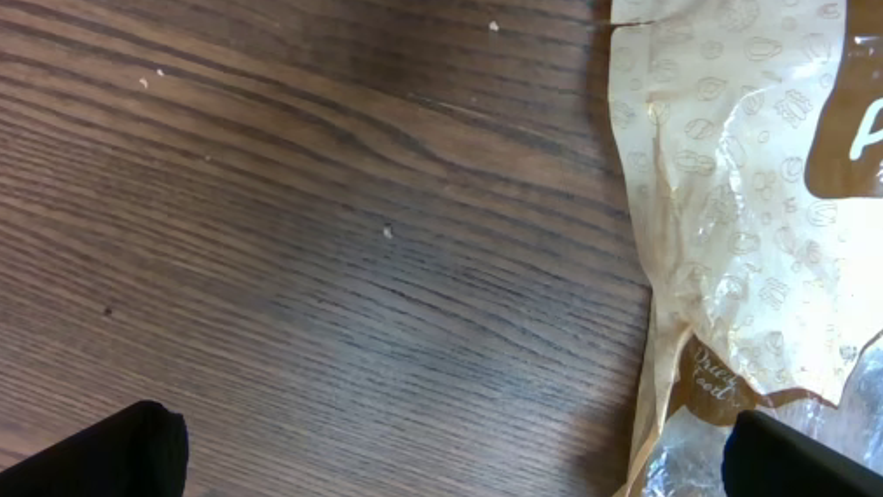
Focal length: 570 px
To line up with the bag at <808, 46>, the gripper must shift right.
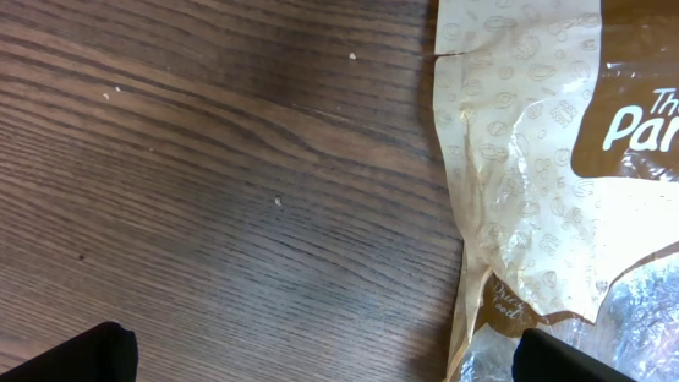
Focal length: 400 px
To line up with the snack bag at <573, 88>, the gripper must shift right.
